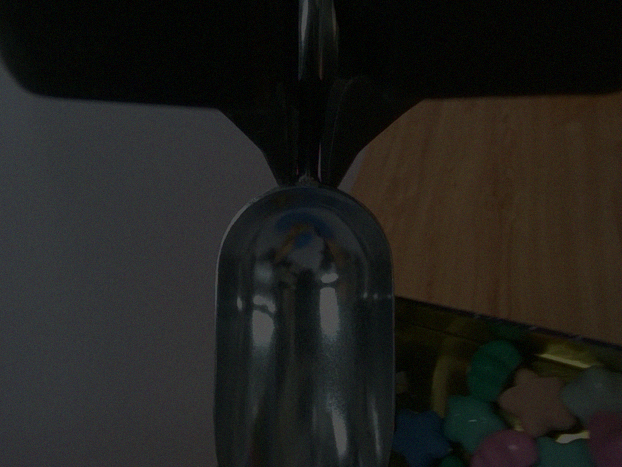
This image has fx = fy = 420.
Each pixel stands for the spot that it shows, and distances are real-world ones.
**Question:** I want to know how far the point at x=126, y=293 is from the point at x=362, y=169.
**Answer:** about 49.9 centimetres

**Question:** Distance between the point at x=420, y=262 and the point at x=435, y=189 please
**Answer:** about 12.1 centimetres

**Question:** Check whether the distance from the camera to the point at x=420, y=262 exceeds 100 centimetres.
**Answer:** nope

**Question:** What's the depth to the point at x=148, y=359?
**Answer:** about 48.7 centimetres

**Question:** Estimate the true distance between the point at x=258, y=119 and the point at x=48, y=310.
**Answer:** about 47.3 centimetres

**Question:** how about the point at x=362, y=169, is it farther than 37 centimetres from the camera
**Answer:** yep

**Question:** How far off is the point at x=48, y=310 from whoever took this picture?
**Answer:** about 45.0 centimetres

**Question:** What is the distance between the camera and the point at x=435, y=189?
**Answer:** about 52.5 centimetres

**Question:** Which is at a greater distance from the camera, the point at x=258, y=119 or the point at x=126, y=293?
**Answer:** the point at x=126, y=293

